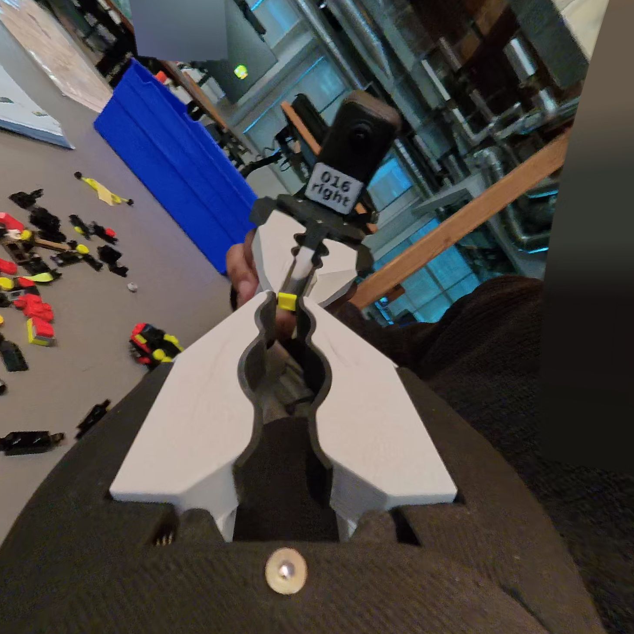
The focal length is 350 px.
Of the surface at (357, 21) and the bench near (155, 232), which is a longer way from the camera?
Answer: The surface at (357, 21).
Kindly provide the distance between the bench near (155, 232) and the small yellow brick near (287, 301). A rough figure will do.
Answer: ~0.35 metres.
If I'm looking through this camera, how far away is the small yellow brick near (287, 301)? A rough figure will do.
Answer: ~0.14 metres.
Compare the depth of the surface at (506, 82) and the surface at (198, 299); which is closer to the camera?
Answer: The surface at (198, 299).
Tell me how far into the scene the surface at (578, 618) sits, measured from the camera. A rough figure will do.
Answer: ~0.05 metres.
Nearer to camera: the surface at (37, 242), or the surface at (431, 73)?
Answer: The surface at (37, 242).
